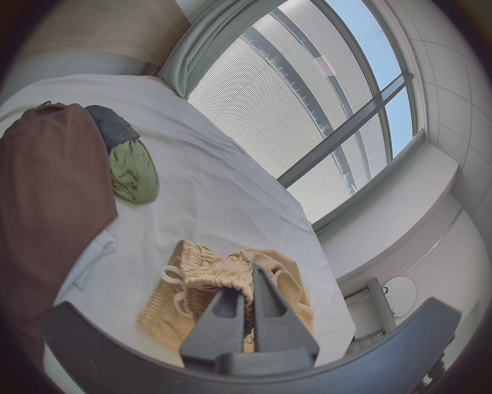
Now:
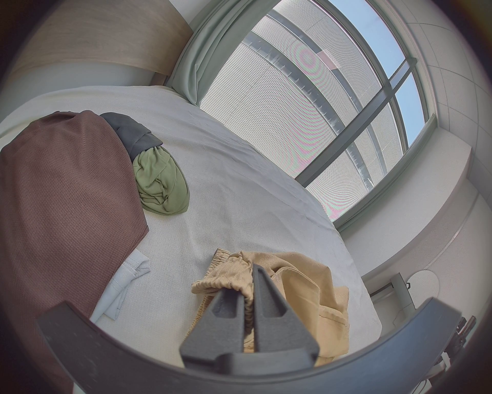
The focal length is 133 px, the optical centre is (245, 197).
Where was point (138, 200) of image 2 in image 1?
[110, 188]
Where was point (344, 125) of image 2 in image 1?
[333, 130]
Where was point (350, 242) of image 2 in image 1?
[327, 244]
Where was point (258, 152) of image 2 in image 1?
[241, 150]
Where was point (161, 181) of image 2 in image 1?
[132, 172]
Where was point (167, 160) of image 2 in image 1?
[141, 153]
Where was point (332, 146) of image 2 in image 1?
[316, 150]
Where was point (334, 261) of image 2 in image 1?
[305, 261]
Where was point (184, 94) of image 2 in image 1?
[173, 86]
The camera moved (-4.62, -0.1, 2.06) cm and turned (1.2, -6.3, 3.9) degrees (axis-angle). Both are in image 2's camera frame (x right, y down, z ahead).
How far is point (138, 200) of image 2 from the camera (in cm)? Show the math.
Same point in image 1: (110, 188)
Lens distortion: too large to triangulate
Depth ≈ 15.9 cm
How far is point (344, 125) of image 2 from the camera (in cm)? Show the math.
Same point in image 1: (333, 130)
Lens distortion: too large to triangulate
Depth ≈ 113.2 cm
